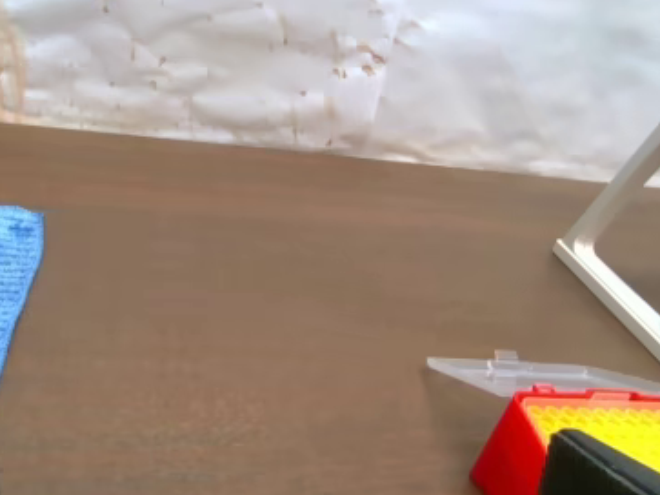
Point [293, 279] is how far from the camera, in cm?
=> 43.7 cm
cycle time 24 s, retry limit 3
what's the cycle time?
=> 24 s
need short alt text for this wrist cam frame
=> Brown tabletop with objects at its edges
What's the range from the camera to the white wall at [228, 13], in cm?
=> 55.2 cm
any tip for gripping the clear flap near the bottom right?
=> grip gently, it looks like thin plastic
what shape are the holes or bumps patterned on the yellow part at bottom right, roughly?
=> small and roundish, in a grid
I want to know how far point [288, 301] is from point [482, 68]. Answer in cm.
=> 38.5 cm
